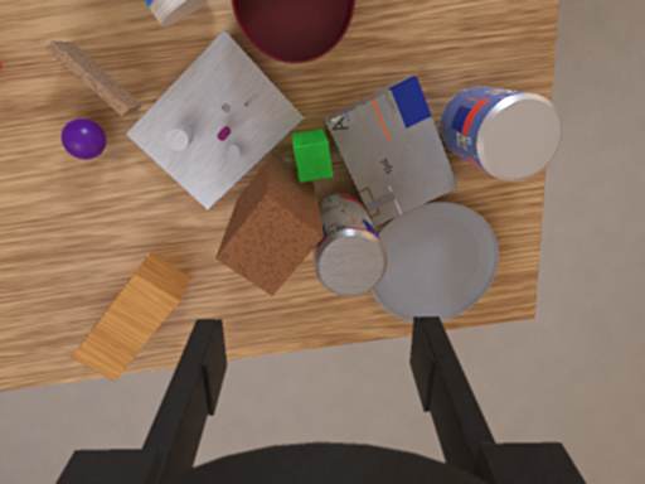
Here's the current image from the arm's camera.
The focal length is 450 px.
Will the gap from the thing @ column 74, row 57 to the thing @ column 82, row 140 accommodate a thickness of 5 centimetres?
No
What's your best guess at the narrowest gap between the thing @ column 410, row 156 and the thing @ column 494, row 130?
1 centimetre
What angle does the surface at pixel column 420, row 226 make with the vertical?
89 deg
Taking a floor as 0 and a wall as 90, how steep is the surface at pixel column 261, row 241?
0 deg
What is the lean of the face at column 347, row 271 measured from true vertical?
90 deg
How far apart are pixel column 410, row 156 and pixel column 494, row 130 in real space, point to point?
10 centimetres
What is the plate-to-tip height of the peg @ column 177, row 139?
3 centimetres
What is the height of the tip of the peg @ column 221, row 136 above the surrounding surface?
3 centimetres
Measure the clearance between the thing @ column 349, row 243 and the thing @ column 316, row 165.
4 centimetres
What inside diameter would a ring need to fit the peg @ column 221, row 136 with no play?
1 centimetre
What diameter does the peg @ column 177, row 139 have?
2 centimetres
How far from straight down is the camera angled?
22 deg
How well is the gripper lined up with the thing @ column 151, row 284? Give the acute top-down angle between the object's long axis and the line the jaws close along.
50 deg
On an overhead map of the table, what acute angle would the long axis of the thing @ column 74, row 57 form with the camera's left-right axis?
46 deg
